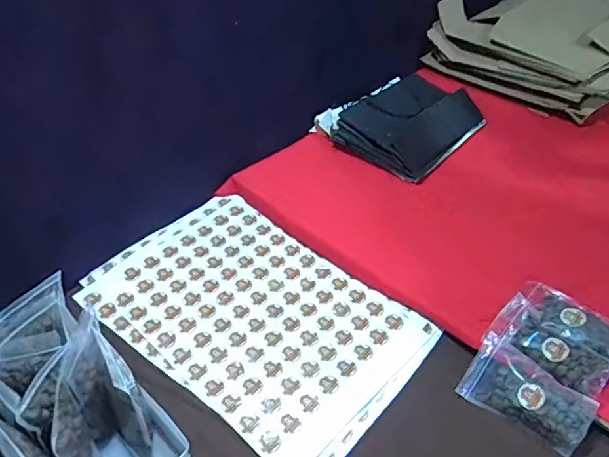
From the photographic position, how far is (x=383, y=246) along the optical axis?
3.402 ft

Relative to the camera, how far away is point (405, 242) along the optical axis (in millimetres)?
1014

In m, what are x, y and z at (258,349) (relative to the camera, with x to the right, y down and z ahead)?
(-0.069, 0.184, 0.774)

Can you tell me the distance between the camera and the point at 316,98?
44.73 inches

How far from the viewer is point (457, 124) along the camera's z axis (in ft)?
3.593

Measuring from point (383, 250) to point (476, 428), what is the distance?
1.425 feet

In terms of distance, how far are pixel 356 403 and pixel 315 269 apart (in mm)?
254

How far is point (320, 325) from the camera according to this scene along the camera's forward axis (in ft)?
2.636

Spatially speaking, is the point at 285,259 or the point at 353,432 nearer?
the point at 353,432

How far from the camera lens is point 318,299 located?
0.852 meters

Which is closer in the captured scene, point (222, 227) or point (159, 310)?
point (159, 310)

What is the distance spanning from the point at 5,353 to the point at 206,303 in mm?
300

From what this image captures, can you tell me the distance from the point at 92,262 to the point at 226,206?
0.271 metres

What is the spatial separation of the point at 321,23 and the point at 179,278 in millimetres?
586

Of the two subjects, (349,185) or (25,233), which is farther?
(349,185)

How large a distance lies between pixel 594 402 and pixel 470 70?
893mm

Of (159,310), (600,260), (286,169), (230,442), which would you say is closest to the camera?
(230,442)

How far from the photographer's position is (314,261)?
906 mm

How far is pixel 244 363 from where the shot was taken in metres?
0.761

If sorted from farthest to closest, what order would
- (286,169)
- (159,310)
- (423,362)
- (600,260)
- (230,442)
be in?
1. (286,169)
2. (600,260)
3. (159,310)
4. (423,362)
5. (230,442)

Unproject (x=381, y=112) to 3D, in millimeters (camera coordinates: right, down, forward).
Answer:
(169, -255, 1120)

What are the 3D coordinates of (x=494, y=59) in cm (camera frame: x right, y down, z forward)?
(47.2, -41.9, 125.6)

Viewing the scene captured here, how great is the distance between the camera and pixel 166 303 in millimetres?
846
